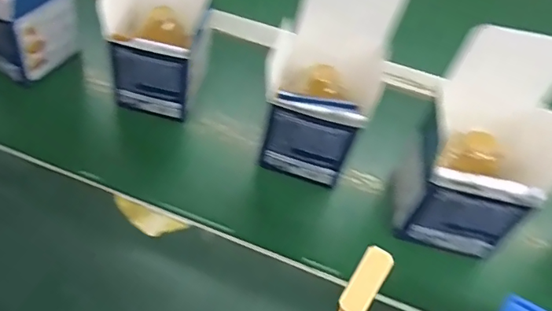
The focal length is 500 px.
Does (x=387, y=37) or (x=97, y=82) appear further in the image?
(x=97, y=82)

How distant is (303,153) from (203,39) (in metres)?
0.17

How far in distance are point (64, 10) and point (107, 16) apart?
90mm

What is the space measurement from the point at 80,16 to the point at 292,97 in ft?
0.86

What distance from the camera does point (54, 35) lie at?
50.2 cm

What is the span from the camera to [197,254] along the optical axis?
43.3 centimetres

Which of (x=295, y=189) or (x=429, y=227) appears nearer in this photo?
(x=429, y=227)

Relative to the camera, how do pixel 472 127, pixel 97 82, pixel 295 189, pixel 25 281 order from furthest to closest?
pixel 97 82, pixel 295 189, pixel 472 127, pixel 25 281

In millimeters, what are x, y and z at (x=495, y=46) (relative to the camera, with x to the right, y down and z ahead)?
(165, -84, 402)

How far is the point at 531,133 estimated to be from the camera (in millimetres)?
450

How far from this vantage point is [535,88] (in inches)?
16.82

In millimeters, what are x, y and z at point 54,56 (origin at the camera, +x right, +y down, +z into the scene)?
(-245, -109, 521)

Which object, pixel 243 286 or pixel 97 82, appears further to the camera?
pixel 97 82

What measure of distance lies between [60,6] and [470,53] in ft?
1.28

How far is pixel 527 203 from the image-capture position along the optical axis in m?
0.41

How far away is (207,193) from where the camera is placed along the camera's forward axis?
0.56m

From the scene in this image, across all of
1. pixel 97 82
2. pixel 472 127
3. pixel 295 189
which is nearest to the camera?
pixel 472 127

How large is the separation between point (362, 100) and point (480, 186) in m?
0.12

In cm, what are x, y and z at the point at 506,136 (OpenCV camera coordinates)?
(19.1, -1.8, 45.5)

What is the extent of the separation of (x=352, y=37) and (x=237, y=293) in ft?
0.78

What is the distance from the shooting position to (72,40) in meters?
0.53

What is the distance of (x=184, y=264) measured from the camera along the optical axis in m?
0.43

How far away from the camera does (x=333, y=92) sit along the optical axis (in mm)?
464
